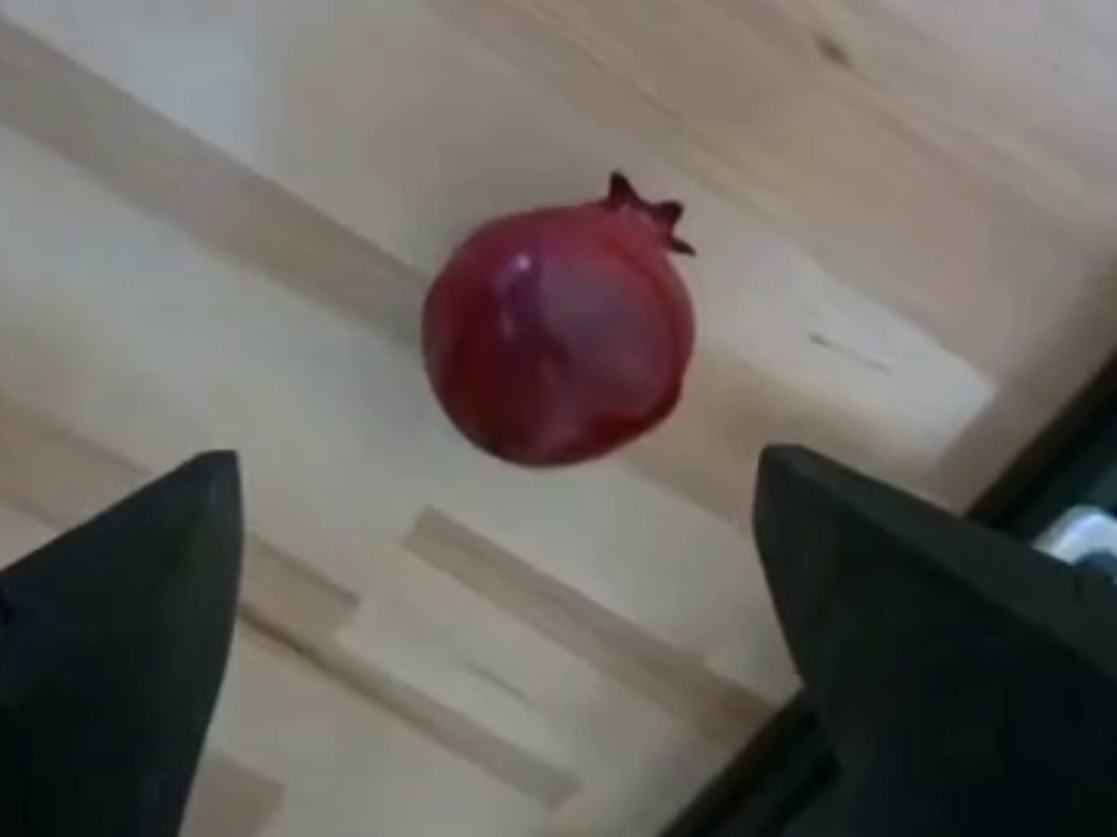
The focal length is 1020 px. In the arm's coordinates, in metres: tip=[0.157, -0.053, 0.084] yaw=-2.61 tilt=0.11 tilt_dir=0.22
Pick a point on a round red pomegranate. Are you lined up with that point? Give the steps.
Round red pomegranate: pixel (553, 320)
Where the gripper would land: (532, 345)
Gap right in the picture ≈ 0.003 m
Gap up in the picture ≈ 0.004 m
Picture right, in the arm's axes = (cos(yaw), sin(yaw)) = (cos(-2.61), sin(-2.61)) = (-0.862, -0.507)
Picture up, in the arm's axes = (-sin(yaw), cos(yaw)) = (0.507, -0.862)
Move = gap right × picture right + gap up × picture up = 0.003 × (-0.862, -0.507) + 0.004 × (0.507, -0.862) = (-0.001, -0.005) m
Goal = tip + move = (0.157, -0.053) + (-0.001, -0.005) = (0.156, -0.058) m
Distance to move = √((-0.001)² + (-0.005)²) = 0.005 m
Lined up (within 0.02 m)? 0.005 < 0.02, so yes
